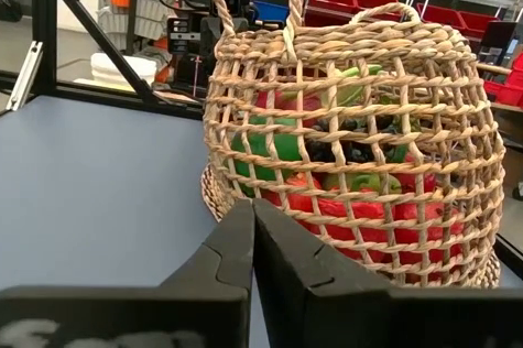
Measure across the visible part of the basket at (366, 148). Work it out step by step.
Physical size: about 24.8 cm
Edges: (204, 118), (493, 120)
Size in the image = sqrt((493 - 204)^2 + (120 - 118)^2) = 289 px
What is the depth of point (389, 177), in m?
0.261
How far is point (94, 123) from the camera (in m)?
0.620
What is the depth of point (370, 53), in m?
0.266
